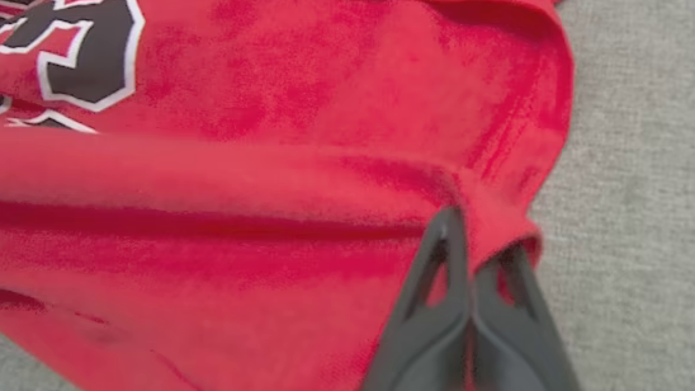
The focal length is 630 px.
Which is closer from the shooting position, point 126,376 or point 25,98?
point 126,376

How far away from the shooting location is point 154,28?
196 millimetres

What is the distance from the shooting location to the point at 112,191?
158 millimetres

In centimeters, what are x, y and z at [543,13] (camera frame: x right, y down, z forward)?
(5.1, -4.8, 15.7)

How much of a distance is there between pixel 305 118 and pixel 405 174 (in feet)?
0.167

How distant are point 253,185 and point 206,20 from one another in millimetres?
74

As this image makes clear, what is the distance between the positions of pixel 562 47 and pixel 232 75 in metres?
0.095

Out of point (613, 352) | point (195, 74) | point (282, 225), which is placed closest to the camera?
point (613, 352)

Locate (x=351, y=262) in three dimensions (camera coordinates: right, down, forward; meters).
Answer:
(0.001, 0.015, 0.146)

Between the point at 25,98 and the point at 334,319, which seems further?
the point at 25,98

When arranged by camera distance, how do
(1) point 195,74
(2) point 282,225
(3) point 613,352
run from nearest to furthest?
1. (3) point 613,352
2. (2) point 282,225
3. (1) point 195,74

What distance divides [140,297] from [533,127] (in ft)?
0.345

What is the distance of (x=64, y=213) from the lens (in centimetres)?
17.8

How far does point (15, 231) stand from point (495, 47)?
0.451ft

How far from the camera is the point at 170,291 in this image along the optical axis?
0.160m

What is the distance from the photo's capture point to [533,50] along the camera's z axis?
164mm

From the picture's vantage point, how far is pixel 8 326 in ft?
0.583

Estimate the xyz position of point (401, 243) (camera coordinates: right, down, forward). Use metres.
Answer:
(0.012, 0.011, 0.141)

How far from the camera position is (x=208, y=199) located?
15.1 centimetres

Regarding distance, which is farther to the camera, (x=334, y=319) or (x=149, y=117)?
(x=149, y=117)

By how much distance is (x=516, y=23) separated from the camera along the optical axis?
6.51 inches

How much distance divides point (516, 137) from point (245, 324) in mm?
79

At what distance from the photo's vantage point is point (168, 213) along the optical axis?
163mm
